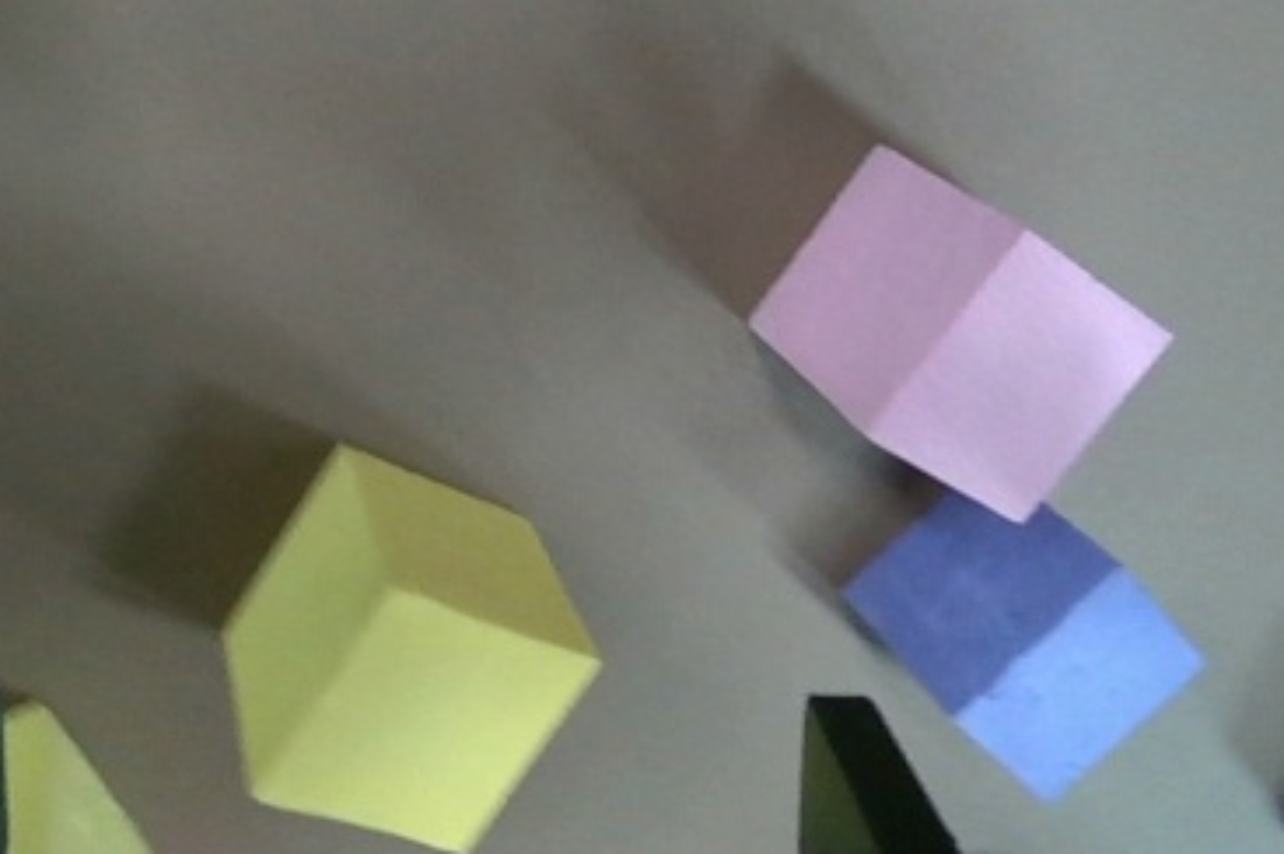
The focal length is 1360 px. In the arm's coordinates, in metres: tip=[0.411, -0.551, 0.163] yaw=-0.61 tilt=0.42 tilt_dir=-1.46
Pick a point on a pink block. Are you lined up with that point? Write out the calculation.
Pink block: at (925, 313)
Spot straight below the gripper: (235, 245)
Gap right in the picture ≈ 0.151 m
Gap up in the picture ≈ -0.017 m
Picture right, in the arm's axes = (cos(yaw), sin(yaw)) = (cos(-0.61), sin(-0.61)) = (0.820, -0.573)
Picture up, in the arm's axes = (-sin(yaw), cos(yaw)) = (0.573, 0.820)
Move = gap right * picture right + gap up * picture up = 0.151 * (0.820, -0.573) + (-0.017) * (0.573, 0.820) = (0.114, -0.100) m
Target = tip + move = (0.411, -0.551) + (0.114, -0.100) = (0.525, -0.651) m
Length of the move = sqrt(0.114^2 + (-0.100)^2) = 0.152 m
Lined up (within 0.02 m)? 0.152 >= 0.02, so no
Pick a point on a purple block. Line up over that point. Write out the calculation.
Purple block: at (963, 586)
Spot straight below the gripper: (235, 245)
Gap right in the picture ≈ 0.194 m
Gap up in the picture ≈ -0.122 m
Picture right, in the arm's axes = (cos(yaw), sin(yaw)) = (cos(-0.61), sin(-0.61)) = (0.820, -0.573)
Picture up, in the arm's axes = (-sin(yaw), cos(yaw)) = (0.573, 0.820)
Move = gap right * picture right + gap up * picture up = 0.194 * (0.820, -0.573) + (-0.122) * (0.573, 0.820) = (0.089, -0.211) m
Target = tip + move = (0.411, -0.551) + (0.089, -0.211) = (0.500, -0.762) m
Length of the move = sqrt(0.089^2 + (-0.211)^2) = 0.229 m
Lined up before the move (within 0.02 m)? 0.229 >= 0.02, so no
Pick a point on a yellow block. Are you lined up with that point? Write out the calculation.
Yellow block: at (404, 638)
Spot straight below the gripper: (235, 245)
Gap right in the picture ≈ 0.024 m
Gap up in the picture ≈ -0.074 m
Picture right, in the arm's axes = (cos(yaw), sin(yaw)) = (cos(-0.61), sin(-0.61)) = (0.820, -0.573)
Picture up, in the arm's axes = (-sin(yaw), cos(yaw)) = (0.573, 0.820)
Move = gap right * picture right + gap up * picture up = 0.024 * (0.820, -0.573) + (-0.074) * (0.573, 0.820) = (-0.023, -0.074) m
Target = tip + move = (0.411, -0.551) + (-0.023, -0.074) = (0.388, -0.625) m
Length of the move = sqrt((-0.023)^2 + (-0.074)^2) = 0.077 m
Lined up (within 0.02 m)? 0.077 >= 0.02, so no
